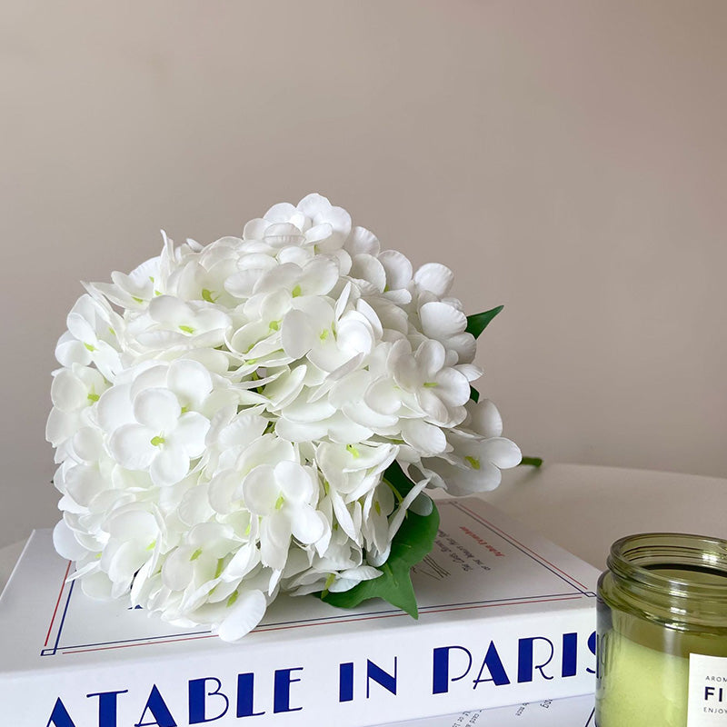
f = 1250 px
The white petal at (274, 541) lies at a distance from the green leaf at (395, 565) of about 6 centimeters.
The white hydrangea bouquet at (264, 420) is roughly 19 centimeters across.
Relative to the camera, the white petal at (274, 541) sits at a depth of 47 centimeters.
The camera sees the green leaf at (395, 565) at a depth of 50 centimeters.
